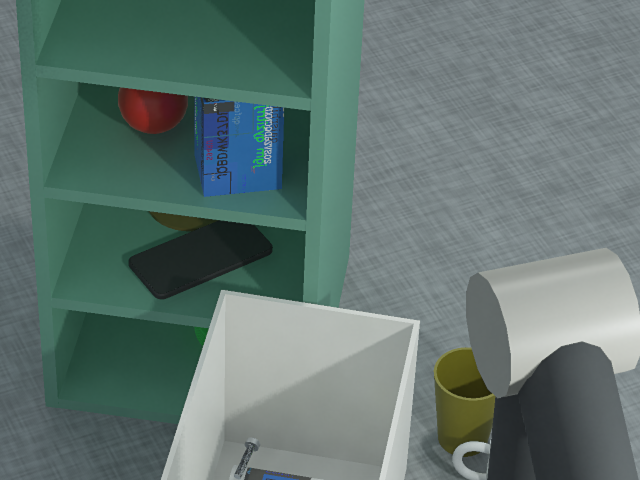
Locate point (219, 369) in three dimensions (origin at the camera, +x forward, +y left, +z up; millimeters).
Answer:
(2234, 101, -131)

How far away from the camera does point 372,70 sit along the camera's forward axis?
9.244 feet

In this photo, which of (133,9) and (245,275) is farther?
(245,275)

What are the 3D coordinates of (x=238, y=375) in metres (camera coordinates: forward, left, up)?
(2.272, 0.084, -0.139)

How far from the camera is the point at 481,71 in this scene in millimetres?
2824

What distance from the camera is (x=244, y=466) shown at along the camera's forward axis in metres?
2.252

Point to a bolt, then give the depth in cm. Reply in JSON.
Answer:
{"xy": [246, 457], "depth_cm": 225.7}

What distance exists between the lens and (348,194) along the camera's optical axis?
95.81 inches

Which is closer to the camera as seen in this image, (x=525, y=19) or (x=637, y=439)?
(x=637, y=439)

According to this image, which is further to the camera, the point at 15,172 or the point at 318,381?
the point at 15,172

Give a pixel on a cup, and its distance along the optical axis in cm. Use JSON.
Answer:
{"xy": [461, 401], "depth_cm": 227.1}

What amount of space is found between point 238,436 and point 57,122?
39.7 cm

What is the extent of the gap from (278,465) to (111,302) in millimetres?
250

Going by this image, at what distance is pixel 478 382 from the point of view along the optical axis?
7.686ft

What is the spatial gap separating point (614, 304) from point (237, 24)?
0.708 metres

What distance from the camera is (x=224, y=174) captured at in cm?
214.0

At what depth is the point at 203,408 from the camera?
7.114 ft

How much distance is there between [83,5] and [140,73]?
0.389ft

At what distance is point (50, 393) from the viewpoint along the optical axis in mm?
2360
